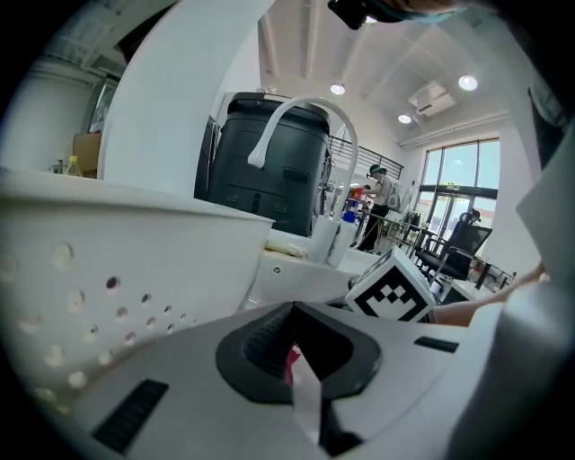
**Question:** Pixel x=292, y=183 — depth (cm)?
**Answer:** 58.0 centimetres.

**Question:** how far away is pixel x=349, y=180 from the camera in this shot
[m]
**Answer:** 0.281 metres.

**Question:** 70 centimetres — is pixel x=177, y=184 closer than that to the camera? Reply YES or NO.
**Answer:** YES.

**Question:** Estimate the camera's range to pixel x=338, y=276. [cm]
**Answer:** 31.7 centimetres.

